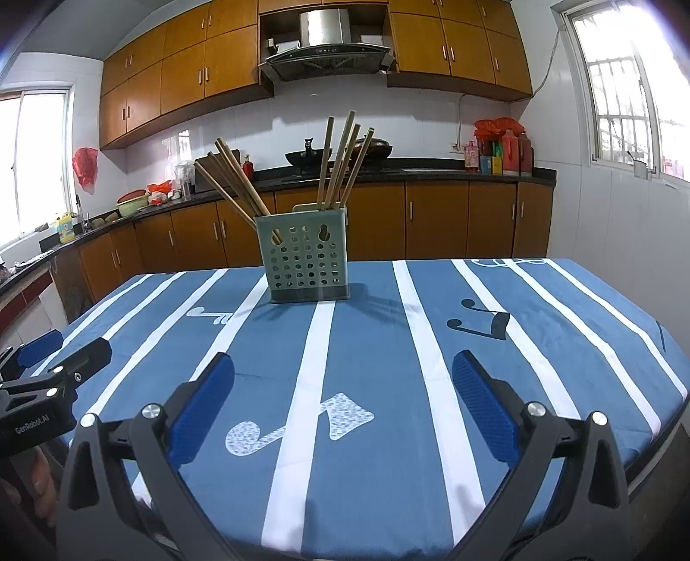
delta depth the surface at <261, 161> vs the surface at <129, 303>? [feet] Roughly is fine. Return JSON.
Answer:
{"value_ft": 5}
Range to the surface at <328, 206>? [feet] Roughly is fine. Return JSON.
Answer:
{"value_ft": 1}
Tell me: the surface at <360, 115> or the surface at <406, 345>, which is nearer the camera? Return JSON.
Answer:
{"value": "surface at <406, 345>"}
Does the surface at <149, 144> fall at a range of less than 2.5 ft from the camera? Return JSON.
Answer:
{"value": false}
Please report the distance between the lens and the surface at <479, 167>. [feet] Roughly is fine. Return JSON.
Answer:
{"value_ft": 6}
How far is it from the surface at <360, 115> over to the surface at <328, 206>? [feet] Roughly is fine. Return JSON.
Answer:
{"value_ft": 6}
